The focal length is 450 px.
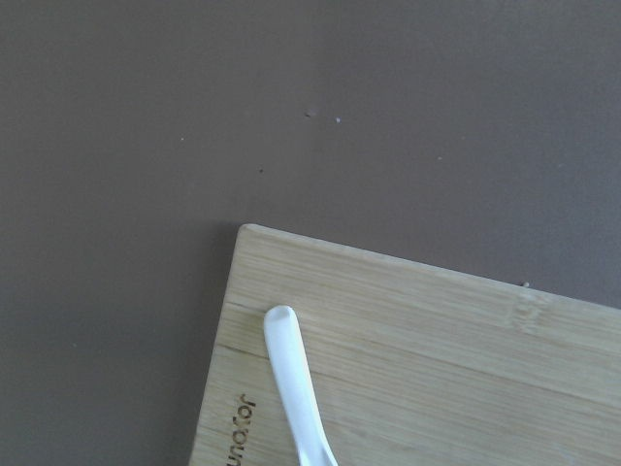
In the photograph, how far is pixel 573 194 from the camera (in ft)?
0.71

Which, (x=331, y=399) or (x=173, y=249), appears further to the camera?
(x=173, y=249)

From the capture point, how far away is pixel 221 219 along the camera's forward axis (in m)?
0.25

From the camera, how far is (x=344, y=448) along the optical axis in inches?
8.64

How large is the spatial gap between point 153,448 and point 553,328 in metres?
0.22

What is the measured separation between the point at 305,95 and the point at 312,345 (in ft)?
0.43

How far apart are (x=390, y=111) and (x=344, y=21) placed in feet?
0.17

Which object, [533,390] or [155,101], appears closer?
[533,390]

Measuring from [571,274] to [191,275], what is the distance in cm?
19.7

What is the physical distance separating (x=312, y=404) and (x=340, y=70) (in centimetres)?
16.8

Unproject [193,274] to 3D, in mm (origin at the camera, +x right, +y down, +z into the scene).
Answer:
(-66, 24, 252)

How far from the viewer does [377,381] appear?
8.53 inches

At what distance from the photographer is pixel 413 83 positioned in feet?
0.75

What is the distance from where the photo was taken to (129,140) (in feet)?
0.85

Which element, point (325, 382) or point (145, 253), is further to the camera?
point (145, 253)

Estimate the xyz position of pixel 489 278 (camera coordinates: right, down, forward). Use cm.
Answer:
(8.9, 2.3, 22.3)

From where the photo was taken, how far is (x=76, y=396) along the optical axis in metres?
0.27

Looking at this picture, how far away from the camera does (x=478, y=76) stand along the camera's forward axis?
0.22m

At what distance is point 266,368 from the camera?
22.6 centimetres

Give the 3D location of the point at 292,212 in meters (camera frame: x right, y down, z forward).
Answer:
(-0.010, -0.010, 0.241)

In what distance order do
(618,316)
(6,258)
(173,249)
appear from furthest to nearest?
(6,258)
(173,249)
(618,316)

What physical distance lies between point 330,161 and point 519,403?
0.15 metres

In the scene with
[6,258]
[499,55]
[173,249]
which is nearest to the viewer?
[499,55]
